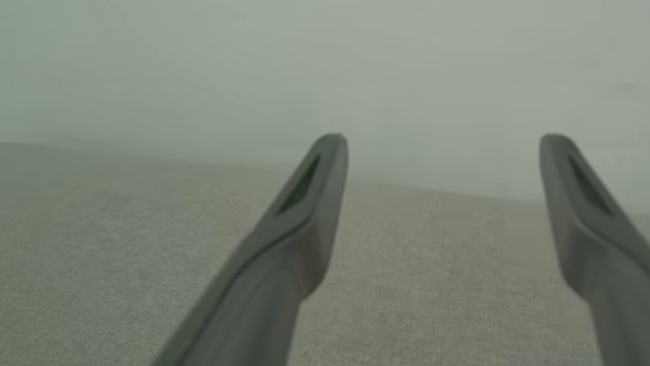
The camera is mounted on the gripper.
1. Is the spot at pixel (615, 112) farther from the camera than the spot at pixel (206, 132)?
no
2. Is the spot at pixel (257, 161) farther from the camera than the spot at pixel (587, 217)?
yes
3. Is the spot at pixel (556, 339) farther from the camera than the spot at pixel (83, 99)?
no
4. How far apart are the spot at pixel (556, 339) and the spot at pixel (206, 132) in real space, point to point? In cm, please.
61.5cm
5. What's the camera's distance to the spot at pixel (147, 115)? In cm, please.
82.1cm
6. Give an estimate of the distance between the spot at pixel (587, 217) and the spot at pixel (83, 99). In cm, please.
90.2cm
